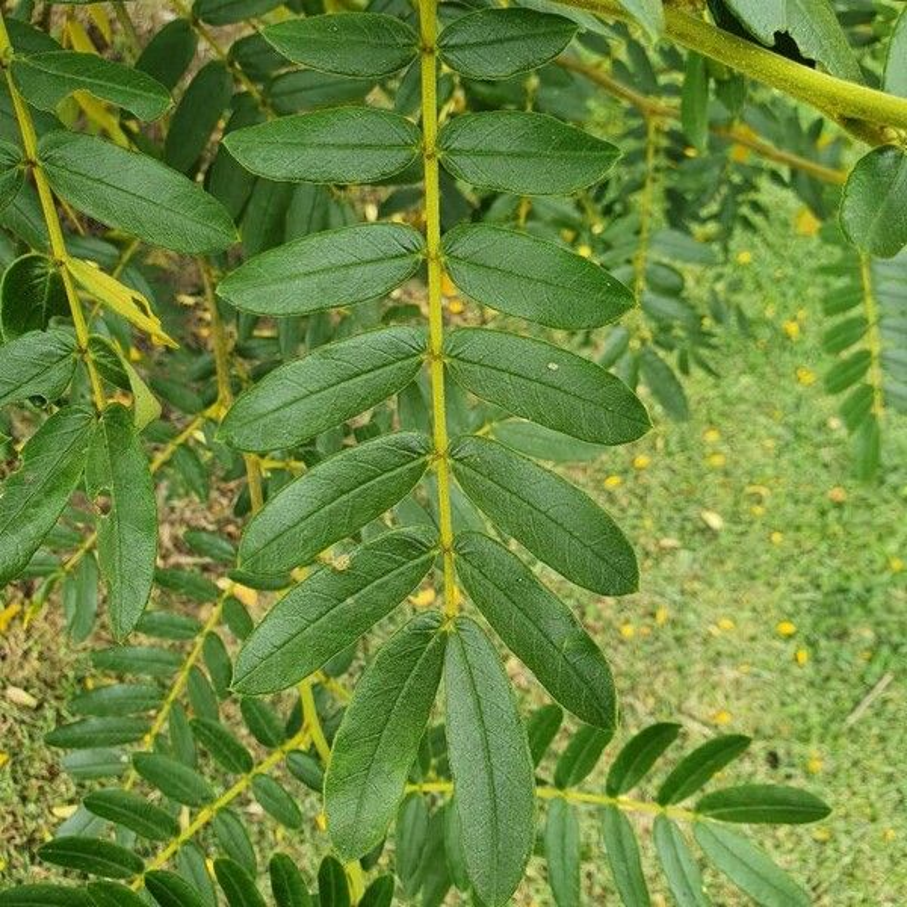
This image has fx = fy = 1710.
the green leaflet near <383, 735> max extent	2 in
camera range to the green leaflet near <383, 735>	13 in
